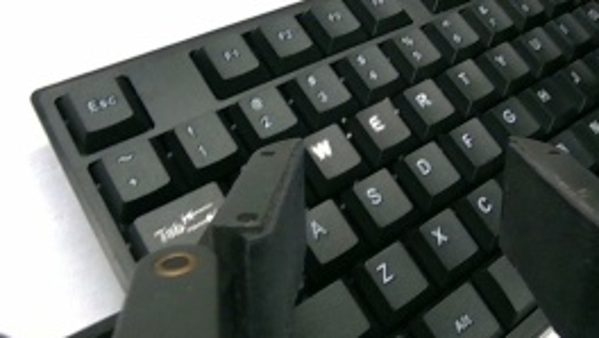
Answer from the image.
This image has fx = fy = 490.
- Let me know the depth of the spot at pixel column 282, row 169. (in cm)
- 9.0 centimetres
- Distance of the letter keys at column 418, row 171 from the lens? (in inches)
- 5.5 inches
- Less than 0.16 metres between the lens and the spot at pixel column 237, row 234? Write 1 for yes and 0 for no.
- 1
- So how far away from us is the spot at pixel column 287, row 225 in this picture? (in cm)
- 8.3 centimetres
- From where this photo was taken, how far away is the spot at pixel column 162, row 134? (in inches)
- 5.5 inches
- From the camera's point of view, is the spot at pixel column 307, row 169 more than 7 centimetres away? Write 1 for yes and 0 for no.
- 1
